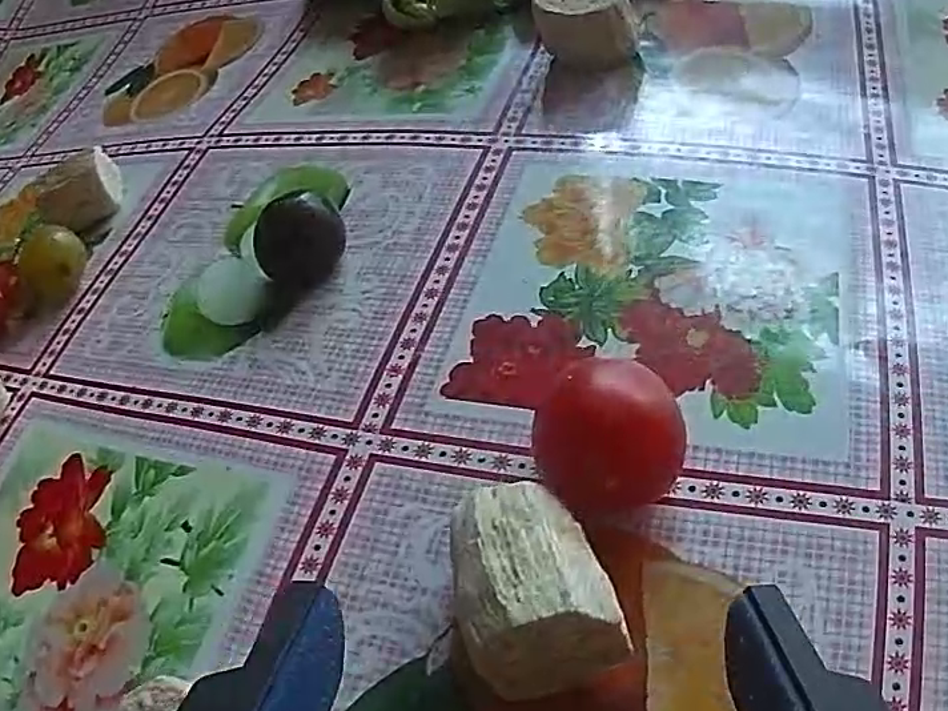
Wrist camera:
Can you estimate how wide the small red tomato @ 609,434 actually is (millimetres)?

30

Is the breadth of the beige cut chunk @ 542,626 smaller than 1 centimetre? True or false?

false

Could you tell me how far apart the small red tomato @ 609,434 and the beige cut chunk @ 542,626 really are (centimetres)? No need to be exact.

4

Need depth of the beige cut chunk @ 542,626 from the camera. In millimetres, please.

131

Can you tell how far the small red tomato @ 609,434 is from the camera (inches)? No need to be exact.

6

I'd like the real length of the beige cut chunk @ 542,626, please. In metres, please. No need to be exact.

0.04

